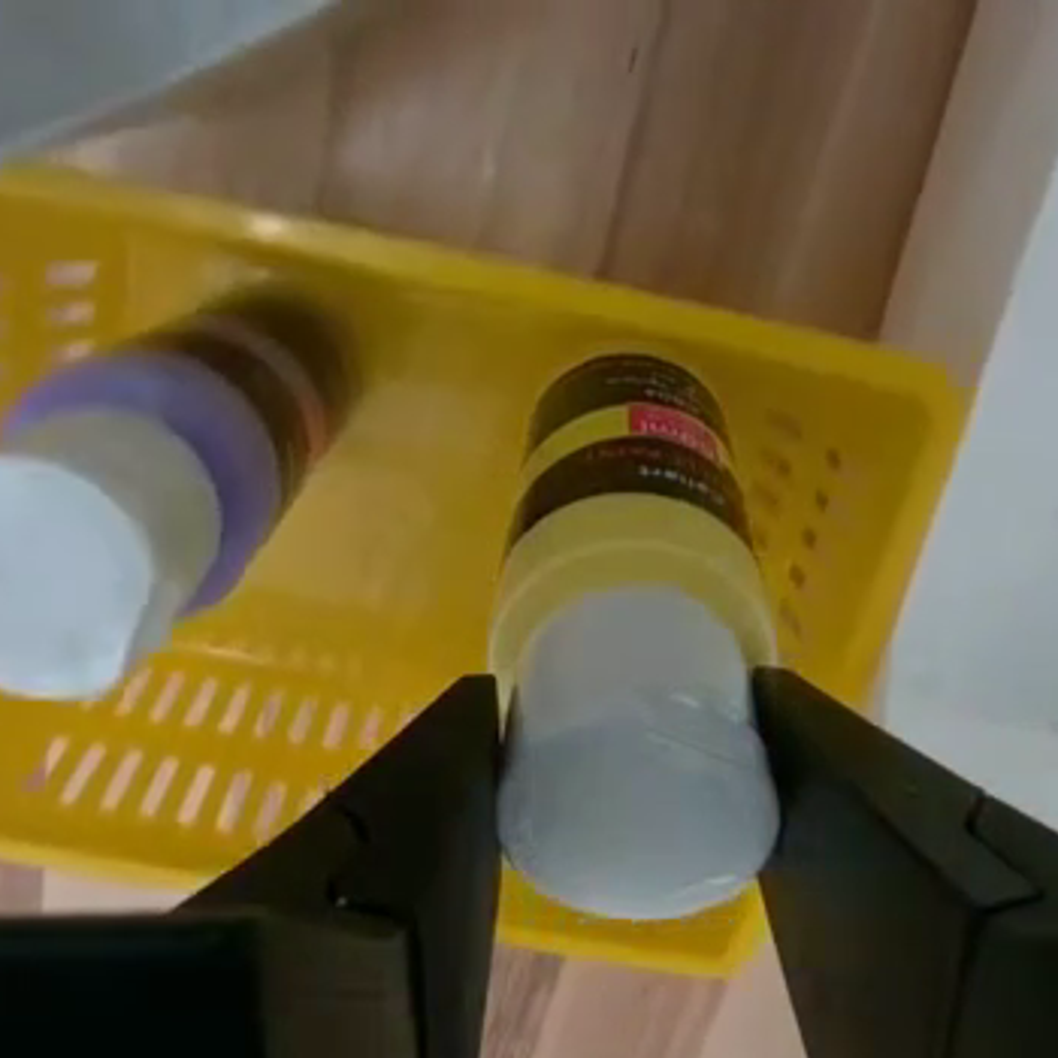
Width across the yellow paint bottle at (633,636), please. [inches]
~1.2 inches.
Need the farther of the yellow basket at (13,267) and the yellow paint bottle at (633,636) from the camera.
The yellow basket.
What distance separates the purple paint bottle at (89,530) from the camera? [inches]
~3.7 inches.
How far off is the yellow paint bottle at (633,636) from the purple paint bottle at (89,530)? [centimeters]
~5.4 centimeters.
